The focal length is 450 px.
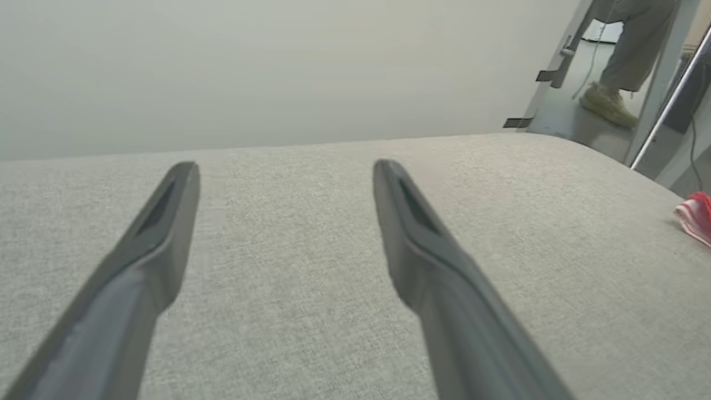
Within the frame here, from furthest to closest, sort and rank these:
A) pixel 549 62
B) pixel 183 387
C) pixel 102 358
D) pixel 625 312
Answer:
pixel 549 62, pixel 625 312, pixel 183 387, pixel 102 358

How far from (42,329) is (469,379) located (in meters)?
0.204

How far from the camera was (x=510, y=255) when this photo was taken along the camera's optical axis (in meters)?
0.347

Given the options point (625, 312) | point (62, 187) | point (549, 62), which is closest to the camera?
point (62, 187)

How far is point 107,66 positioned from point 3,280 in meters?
0.356

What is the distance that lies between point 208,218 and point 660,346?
0.961 feet

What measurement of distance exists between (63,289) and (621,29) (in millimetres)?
2283

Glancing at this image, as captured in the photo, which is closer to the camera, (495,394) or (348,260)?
(495,394)

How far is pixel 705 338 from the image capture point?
33.7 cm

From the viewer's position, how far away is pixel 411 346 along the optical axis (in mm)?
249

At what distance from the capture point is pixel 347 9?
567 mm

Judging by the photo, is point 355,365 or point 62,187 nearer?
point 355,365

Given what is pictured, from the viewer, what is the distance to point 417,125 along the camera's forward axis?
75.9 centimetres

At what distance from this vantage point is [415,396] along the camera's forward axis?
0.227 m

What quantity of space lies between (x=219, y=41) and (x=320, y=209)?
310mm

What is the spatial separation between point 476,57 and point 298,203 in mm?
511

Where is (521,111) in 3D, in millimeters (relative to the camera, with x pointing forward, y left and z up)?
(854, -297, 164)

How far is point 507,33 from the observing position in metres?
0.719

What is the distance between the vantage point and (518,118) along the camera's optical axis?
0.863 meters

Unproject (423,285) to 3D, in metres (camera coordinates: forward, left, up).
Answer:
(0.083, -0.012, -0.015)

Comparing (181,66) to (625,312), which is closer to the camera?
(625,312)

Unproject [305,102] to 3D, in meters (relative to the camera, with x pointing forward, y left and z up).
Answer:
(0.631, 0.071, 0.141)

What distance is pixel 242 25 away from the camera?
0.516m
